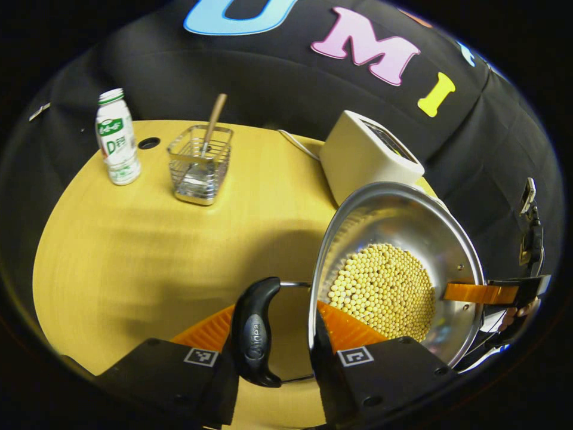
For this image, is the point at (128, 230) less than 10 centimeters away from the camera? No.
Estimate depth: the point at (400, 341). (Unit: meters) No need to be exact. About 0.06 meters.
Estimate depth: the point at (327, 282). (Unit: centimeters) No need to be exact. About 18 centimeters.
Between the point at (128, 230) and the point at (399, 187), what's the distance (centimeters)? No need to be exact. About 37 centimeters.
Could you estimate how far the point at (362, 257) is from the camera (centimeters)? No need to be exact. About 22 centimeters.
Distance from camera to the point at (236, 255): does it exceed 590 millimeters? No.
